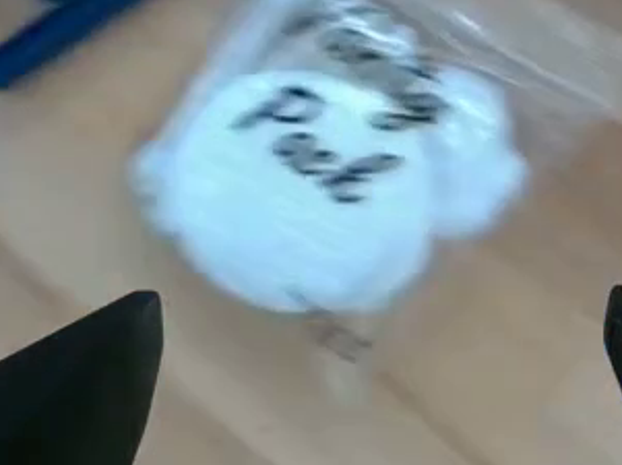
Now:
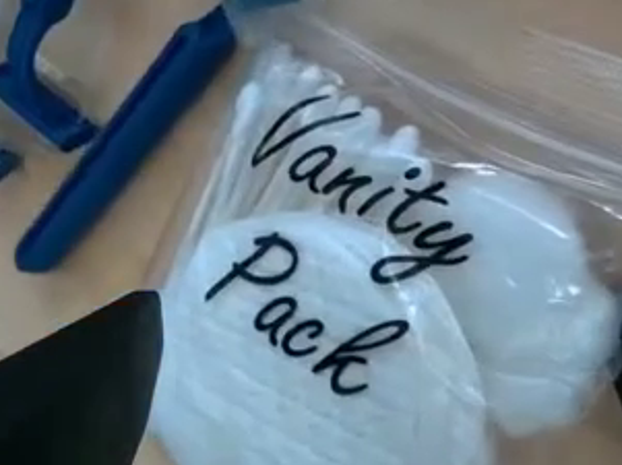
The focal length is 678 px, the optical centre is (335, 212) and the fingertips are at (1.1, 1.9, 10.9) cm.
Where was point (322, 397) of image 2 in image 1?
[325, 203]
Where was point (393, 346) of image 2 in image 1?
[389, 172]
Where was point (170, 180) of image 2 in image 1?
[128, 35]
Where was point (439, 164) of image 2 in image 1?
[428, 54]
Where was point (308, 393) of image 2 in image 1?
[314, 200]
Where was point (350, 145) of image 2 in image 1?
[365, 30]
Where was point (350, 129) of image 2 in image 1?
[365, 19]
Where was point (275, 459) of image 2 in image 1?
[281, 245]
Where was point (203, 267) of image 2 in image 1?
[230, 104]
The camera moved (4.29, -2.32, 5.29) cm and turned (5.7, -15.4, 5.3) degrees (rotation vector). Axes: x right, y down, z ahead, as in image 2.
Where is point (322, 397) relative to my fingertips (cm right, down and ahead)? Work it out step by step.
Match in image 1: (325, 203)
Lens distortion: small
With the camera's turn undone = (325, 203) rotated by (-5.7, 15.4, -5.3) degrees = (514, 264)
Parallax in x = 514 - 322 = 192 px
Pixels from centre = 514 - 335 = 179 px
Depth = (focal length * move right - pixels from centre * move ahead) / parallax = (678 * 4.29 - 179 * 5.29) / 192 = (2908.62 - 946.91) / 192 = 1961.71 / 192 = 10.2 cm
Right of the camera = (x - centre x) * depth / focal length = (322 - 335) * 10.2 / 678 = -0.2 cm
Down from the camera = (y - centre y) * depth / focal length = (397 - 212) * 10.2 / 678 = 2.8 cm
Offset = (right, down, depth) - fingertips = (-0.2, 2.8, 10.2) - (1.1, 1.9, 10.9) = (-1.3, 0.9, -0.7) cm
Between the fingers? yes
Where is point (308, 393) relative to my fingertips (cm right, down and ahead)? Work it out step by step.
Match in image 1: (314, 200)
Lens distortion: small
With the camera's turn undone = (314, 200) rotated by (-5.7, 15.4, -5.3) degrees = (502, 262)
Parallax in x = 502 - 308 = 194 px
Pixels from centre = 502 - 335 = 167 px
Depth = (focal length * move right - pixels from centre * move ahead) / parallax = (678 * 4.29 - 167 * 5.29) / 194 = (2908.62 - 883.43) / 194 = 2025.19 / 194 = 10.4 cm
Right of the camera = (x - centre x) * depth / focal length = (308 - 335) * 10.4 / 678 = -0.4 cm
Down from the camera = (y - centre y) * depth / focal length = (393 - 212) * 10.4 / 678 = 2.8 cm
Offset = (right, down, depth) - fingertips = (-0.4, 2.8, 10.4) - (1.1, 1.9, 10.9) = (-1.5, 0.9, -0.5) cm
Between the fingers? yes
